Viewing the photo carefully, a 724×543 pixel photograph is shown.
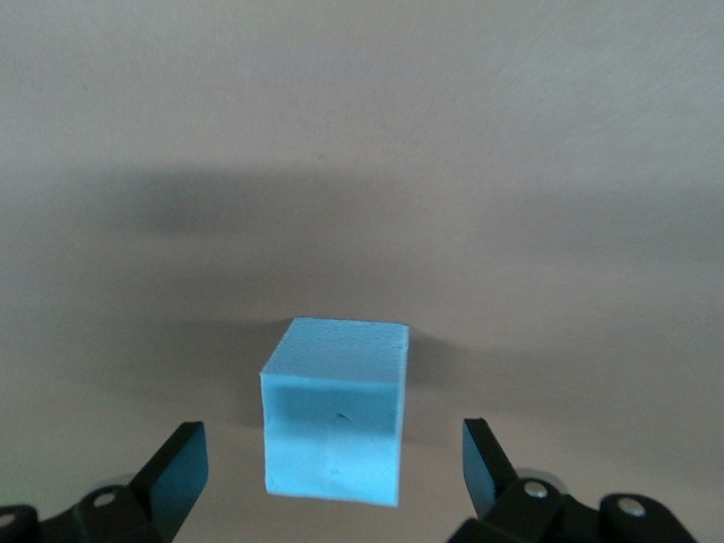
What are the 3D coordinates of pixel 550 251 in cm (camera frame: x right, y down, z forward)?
(8.7, -1.0, 20.4)

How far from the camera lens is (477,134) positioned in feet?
0.63

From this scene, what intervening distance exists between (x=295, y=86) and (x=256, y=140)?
0.03 metres

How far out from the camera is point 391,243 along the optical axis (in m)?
0.21

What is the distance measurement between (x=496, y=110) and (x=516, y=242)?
60mm

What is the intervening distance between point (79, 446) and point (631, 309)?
1.088 ft

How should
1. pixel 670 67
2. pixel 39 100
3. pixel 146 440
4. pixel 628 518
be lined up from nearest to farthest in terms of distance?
pixel 628 518, pixel 670 67, pixel 39 100, pixel 146 440

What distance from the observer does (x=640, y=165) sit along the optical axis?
18.8cm

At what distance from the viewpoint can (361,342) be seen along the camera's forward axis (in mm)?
201

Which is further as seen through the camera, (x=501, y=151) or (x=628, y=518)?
(x=501, y=151)

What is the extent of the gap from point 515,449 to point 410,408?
0.06m

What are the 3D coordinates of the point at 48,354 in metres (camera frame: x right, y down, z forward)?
(-0.190, 0.049, 0.260)

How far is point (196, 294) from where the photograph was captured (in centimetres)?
23.5

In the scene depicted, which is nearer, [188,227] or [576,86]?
[576,86]

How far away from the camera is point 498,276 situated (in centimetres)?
21.1

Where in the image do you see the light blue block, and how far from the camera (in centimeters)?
(334, 413), 16.8 centimeters

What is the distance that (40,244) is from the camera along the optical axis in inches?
9.40

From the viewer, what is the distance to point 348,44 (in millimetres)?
189
